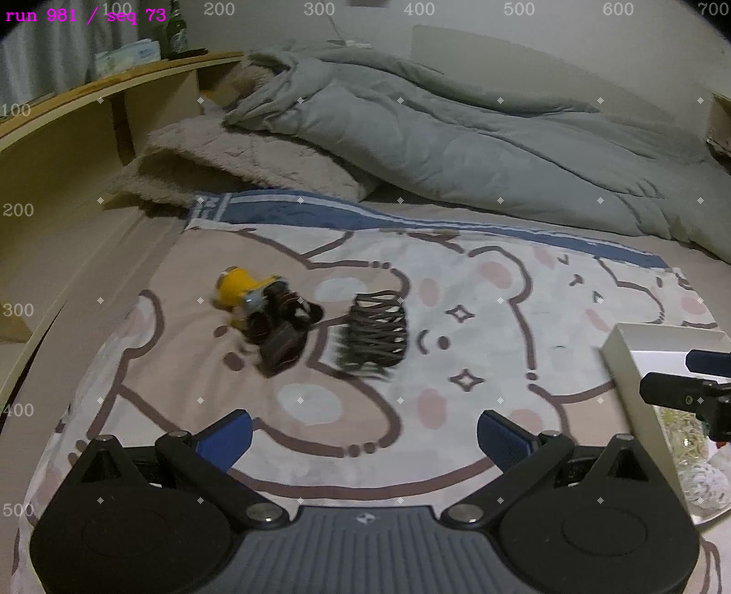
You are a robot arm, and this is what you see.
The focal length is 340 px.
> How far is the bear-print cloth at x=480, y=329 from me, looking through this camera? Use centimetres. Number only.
39.6
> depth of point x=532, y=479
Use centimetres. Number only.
6.8
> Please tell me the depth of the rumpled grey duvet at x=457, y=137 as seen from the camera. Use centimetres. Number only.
61.3
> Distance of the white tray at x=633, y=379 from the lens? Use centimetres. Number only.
30.0
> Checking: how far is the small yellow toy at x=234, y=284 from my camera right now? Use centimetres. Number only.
36.8
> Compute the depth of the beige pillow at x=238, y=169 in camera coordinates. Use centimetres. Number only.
48.9
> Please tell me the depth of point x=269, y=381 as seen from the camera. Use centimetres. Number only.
33.0
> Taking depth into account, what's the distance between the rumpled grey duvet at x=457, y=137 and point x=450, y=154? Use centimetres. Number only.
6.8
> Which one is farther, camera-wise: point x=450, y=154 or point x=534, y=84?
point x=534, y=84
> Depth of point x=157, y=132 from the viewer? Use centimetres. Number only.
45.0
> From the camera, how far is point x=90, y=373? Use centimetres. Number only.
27.3
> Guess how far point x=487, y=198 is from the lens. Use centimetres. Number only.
61.3
